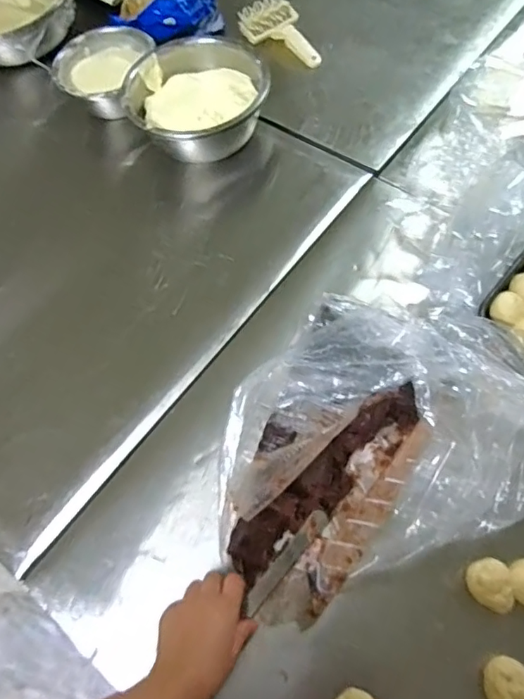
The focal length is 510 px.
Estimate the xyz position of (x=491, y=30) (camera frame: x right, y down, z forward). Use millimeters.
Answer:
(479, -667, 1043)

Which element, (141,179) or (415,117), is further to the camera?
(141,179)

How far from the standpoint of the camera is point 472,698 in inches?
22.71

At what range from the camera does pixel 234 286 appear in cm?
81.4

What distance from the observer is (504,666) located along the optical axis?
55.2cm

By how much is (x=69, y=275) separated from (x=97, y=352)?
0.154 meters

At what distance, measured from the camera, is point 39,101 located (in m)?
1.165

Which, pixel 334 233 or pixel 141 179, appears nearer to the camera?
pixel 334 233

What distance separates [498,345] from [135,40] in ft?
3.012

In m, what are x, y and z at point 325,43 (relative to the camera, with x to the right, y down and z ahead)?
(0.133, -0.638, 1.048)

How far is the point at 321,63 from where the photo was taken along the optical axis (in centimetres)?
102.6

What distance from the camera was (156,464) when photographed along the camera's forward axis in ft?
2.300

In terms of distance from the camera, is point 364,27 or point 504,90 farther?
point 364,27

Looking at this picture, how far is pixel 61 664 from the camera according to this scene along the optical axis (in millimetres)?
1332

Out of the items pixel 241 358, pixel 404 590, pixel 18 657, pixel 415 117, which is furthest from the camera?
pixel 18 657

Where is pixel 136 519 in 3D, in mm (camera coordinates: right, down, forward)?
(-159, 217, 668)

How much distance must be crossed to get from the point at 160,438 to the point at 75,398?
142 mm

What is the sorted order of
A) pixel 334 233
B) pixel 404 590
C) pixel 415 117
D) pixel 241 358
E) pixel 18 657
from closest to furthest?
pixel 404 590 < pixel 241 358 < pixel 334 233 < pixel 415 117 < pixel 18 657

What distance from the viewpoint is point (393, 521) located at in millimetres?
618

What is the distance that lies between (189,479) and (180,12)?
0.925 meters

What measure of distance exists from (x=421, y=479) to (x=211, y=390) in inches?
12.03

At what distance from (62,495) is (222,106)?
689mm

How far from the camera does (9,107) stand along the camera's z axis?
1.156 m
